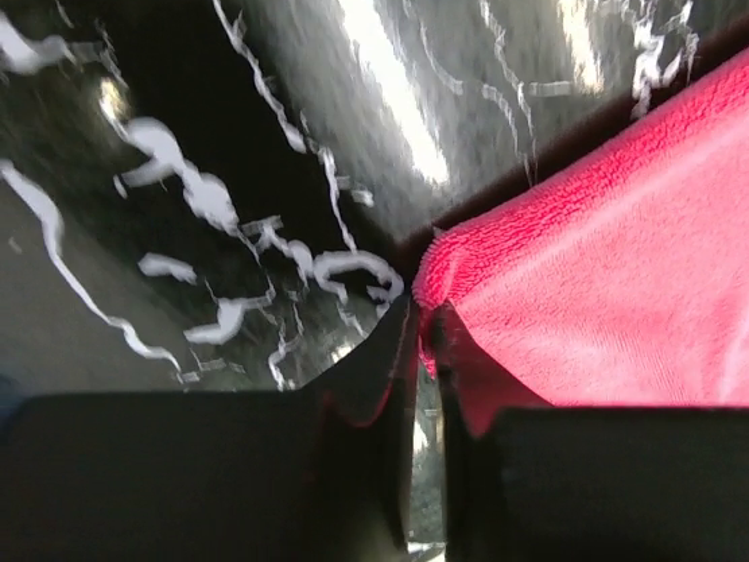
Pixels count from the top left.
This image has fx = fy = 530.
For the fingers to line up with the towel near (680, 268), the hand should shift 3.4 inches right.
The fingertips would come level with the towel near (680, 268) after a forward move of 1.1 inches.
